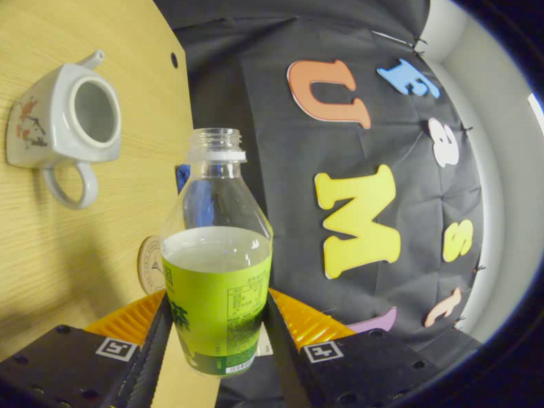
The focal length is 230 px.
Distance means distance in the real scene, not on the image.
> Distance between the spot at x=319, y=254 and the spot at x=152, y=145 please
No need to be exact.
57 cm.
> The spot at x=196, y=154 from the spot at x=37, y=223, distance? No need to be exact.
14 cm.
> Tell me how far into the scene the spot at x=319, y=254 sits, measured from the camera. No need to be exact.
67 cm.
> Which sits further from the lens, the spot at x=152, y=145 or the spot at x=170, y=309?
The spot at x=152, y=145.
> depth check: the spot at x=135, y=122 beyond the spot at x=196, y=154? Write 1 for yes and 0 for no.
1
> What distance is the spot at x=220, y=201 from the camera at? No need to be exact.
10 cm.
